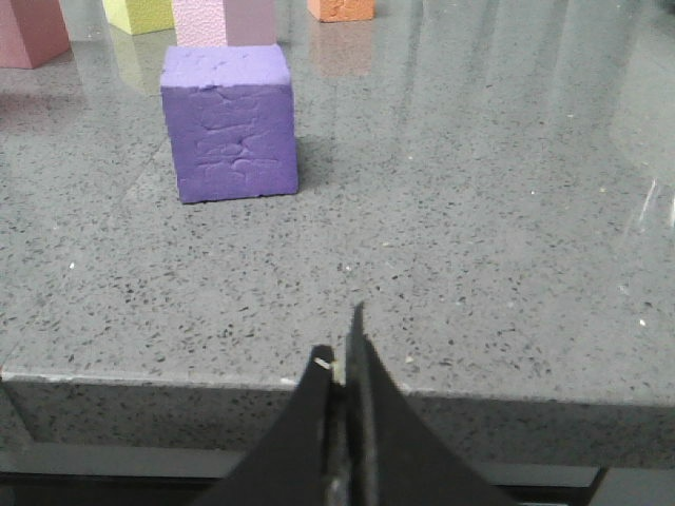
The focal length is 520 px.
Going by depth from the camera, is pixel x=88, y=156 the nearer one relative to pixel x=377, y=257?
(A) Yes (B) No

(B)

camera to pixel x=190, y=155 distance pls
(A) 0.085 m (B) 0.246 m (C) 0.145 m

(B)

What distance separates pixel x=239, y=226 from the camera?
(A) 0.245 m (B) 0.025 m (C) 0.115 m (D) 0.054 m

(A)

